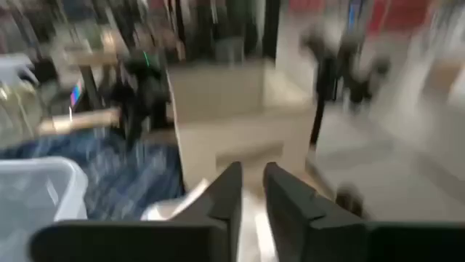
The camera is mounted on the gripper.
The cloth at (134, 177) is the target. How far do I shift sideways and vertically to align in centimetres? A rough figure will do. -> 21 centimetres to the left and 18 centimetres down.
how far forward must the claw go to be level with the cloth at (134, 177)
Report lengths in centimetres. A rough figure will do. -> Around 31 centimetres.
